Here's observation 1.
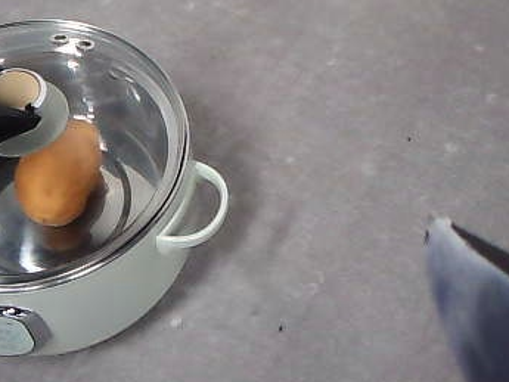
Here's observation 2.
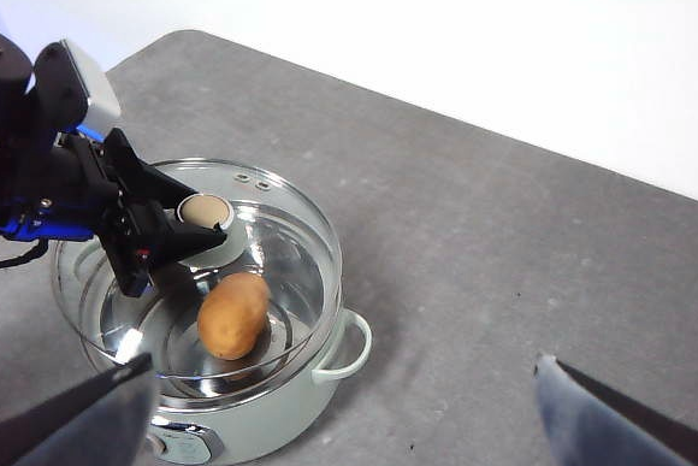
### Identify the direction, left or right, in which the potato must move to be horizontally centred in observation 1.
right

